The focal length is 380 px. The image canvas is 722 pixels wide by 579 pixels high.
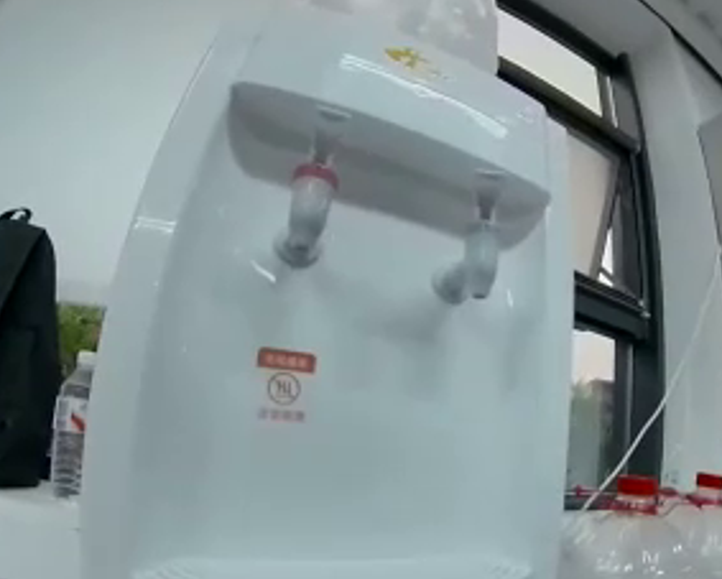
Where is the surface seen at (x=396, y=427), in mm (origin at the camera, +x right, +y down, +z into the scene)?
(21, 87, 236)

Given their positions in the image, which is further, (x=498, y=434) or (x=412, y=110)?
(x=412, y=110)

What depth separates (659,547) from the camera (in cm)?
37.4

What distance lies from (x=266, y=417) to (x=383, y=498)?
0.09 m

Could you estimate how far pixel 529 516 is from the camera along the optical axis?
208 mm

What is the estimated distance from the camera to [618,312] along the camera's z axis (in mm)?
1137

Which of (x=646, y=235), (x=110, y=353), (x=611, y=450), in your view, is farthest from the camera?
(x=646, y=235)

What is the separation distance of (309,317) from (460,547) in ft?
0.60

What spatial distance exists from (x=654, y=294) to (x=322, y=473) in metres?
1.47

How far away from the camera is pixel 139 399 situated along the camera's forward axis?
0.18 meters

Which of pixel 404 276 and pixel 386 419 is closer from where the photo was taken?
pixel 386 419

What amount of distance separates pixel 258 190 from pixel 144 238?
3.27 inches

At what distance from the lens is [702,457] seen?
2.614ft

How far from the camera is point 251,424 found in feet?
0.71

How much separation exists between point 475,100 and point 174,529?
14.11 inches

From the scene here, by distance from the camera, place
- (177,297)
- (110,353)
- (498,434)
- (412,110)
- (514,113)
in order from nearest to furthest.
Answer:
(110,353) → (177,297) → (498,434) → (412,110) → (514,113)

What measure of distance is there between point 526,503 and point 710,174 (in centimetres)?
157.1

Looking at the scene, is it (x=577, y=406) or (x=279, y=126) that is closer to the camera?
(x=279, y=126)

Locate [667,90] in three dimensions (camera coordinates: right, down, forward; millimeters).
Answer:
(1270, -1007, 1422)

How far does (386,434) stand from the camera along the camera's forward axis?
0.23 m

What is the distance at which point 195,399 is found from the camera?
0.21 metres

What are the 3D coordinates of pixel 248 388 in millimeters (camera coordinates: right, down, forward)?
(-67, 55, 224)

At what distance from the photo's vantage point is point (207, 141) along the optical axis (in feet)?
0.80
